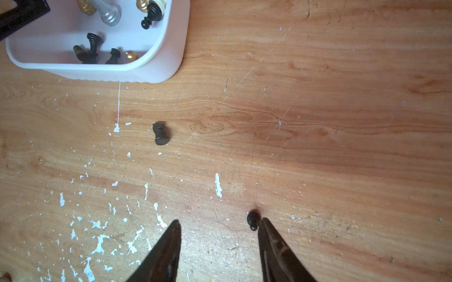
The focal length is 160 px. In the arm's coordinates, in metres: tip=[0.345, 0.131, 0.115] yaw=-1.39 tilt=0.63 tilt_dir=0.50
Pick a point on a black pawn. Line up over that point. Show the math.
Black pawn: pixel (253, 220)
Spot straight below the gripper: (240, 194)
Error right in the picture ~ 0.016 m
Error up in the picture ~ -0.024 m
Picture right, in the arm's axes = (cos(yaw), sin(yaw)) = (cos(-1.39), sin(-1.39)) = (0.180, -0.984)
Picture up, in the arm's axes = (-sin(yaw), cos(yaw)) = (0.984, 0.180)
Move = error right * picture right + error up * picture up = 0.016 * (0.180, -0.984) + (-0.024) * (0.984, 0.180) = (-0.021, -0.020) m
New position = tip + move = (0.345, 0.131) + (-0.021, -0.020) = (0.324, 0.111) m
Length of the move = sqrt((-0.021)**2 + (-0.020)**2) = 0.029 m
Lined up to begin with (within 0.02 m)? 0.029 >= 0.02, so no
